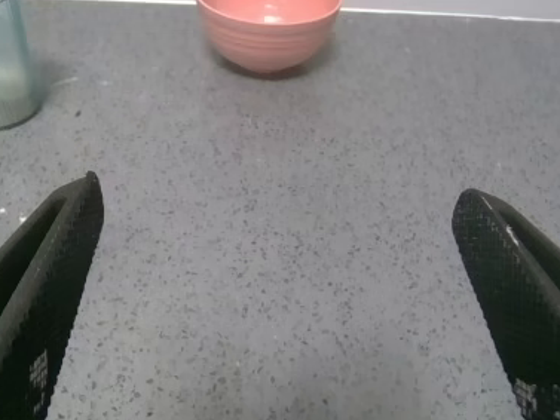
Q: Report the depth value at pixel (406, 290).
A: Estimated at 32.7 cm.
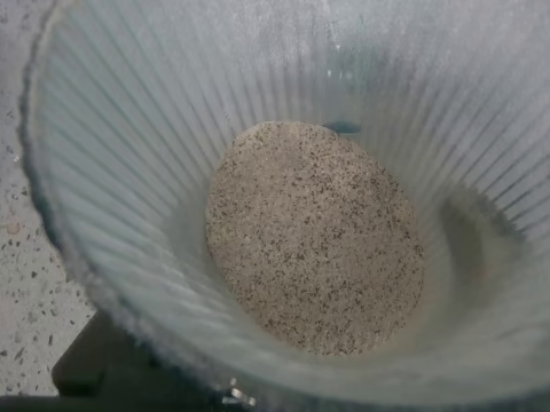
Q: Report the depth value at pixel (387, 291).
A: Estimated at 13.8 cm.
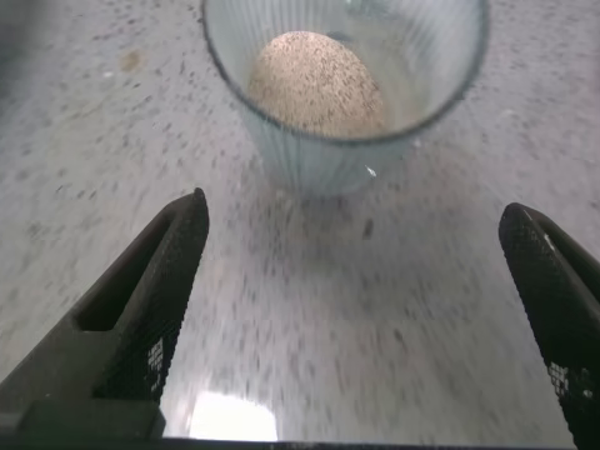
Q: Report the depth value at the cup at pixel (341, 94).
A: Estimated at 22.2 cm.
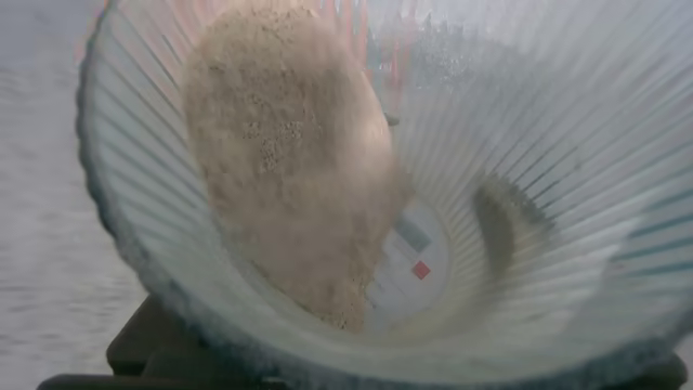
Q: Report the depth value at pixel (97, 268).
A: Estimated at 19.6 cm.
